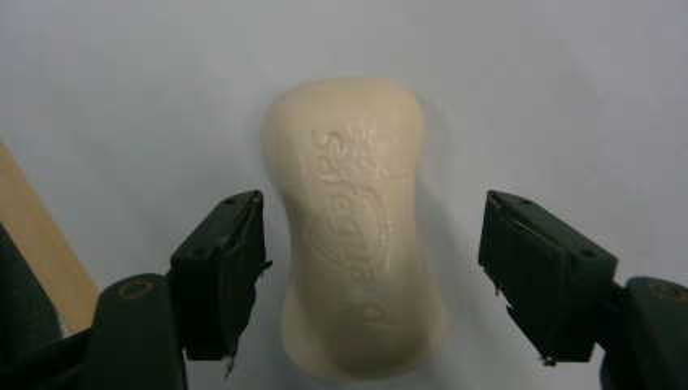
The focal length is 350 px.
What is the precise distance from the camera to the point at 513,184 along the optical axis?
132mm

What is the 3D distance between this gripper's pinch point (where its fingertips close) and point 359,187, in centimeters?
1.4

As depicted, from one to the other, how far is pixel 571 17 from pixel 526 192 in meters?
0.069

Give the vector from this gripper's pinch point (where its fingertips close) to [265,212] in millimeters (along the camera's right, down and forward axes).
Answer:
(-38, 0, 21)

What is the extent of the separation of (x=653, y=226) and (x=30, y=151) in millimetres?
237

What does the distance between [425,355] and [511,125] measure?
3.44 inches

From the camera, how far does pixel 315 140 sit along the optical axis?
103mm

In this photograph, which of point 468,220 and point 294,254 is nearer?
point 294,254

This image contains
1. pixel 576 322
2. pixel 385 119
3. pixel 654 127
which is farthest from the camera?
pixel 654 127

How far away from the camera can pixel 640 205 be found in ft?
0.429

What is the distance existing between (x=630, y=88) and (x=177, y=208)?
17.7cm

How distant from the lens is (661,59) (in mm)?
132

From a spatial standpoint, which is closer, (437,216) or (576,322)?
(576,322)

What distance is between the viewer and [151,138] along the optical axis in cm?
13.4

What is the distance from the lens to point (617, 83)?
132mm

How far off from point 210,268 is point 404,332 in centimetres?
6.1

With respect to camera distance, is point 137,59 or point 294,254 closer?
point 294,254

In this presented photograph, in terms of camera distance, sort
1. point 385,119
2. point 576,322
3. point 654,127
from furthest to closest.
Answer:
point 654,127, point 385,119, point 576,322

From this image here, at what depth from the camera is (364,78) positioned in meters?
0.112

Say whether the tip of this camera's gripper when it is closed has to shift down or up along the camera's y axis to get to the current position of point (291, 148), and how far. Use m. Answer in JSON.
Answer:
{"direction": "up", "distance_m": 0.020}

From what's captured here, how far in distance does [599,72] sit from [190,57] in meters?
0.155

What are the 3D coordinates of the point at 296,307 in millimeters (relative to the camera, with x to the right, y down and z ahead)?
(-14, 34, 107)

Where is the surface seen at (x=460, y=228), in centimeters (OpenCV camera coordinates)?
(4.4, 1.3, 13.2)

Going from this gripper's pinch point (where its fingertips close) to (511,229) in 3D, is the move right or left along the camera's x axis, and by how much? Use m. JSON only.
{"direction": "right", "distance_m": 0.032}

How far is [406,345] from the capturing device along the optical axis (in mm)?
102

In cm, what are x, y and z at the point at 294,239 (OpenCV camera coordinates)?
(-1.5, 1.4, 10.8)

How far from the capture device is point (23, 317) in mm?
132
